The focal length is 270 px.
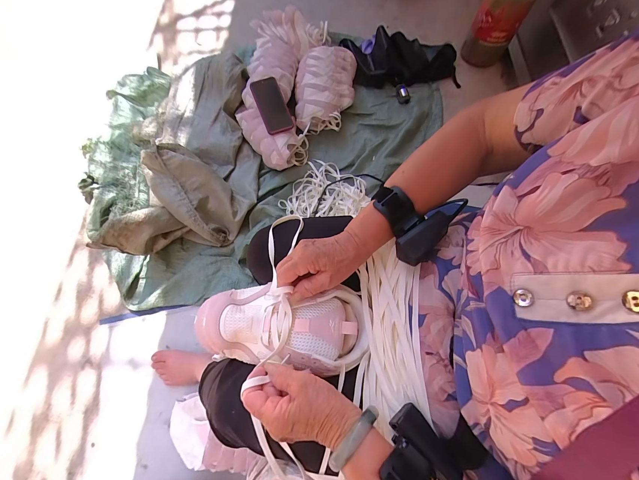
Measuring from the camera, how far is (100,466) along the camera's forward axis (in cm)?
63.2

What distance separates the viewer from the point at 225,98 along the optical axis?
33.96 inches

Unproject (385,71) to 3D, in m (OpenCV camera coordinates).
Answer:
(0.250, -0.638, 1.027)

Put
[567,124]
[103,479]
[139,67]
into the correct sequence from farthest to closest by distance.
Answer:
1. [139,67]
2. [103,479]
3. [567,124]

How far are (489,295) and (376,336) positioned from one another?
0.549 feet

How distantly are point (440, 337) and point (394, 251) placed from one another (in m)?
0.120

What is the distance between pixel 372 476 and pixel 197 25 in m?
1.667

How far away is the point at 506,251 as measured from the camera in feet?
0.713

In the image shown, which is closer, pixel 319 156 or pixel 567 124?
pixel 567 124

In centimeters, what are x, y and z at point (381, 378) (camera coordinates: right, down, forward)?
(7.4, 16.5, 32.4)

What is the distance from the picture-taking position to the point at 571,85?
21.5 centimetres

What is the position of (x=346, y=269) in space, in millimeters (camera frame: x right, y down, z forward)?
(32, 36, 325)

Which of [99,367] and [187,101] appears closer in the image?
[99,367]

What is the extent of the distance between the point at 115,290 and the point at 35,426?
0.345m

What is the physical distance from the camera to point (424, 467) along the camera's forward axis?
246mm

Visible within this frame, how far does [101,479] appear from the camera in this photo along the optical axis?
0.625 m

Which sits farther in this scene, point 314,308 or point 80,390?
point 80,390

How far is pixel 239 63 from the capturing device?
903 millimetres

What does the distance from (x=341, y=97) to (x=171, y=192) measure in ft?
2.073

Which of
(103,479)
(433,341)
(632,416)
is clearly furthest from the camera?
(103,479)

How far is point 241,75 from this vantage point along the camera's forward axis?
887mm

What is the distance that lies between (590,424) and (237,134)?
3.133 feet

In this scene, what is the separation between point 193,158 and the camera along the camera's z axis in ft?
2.478
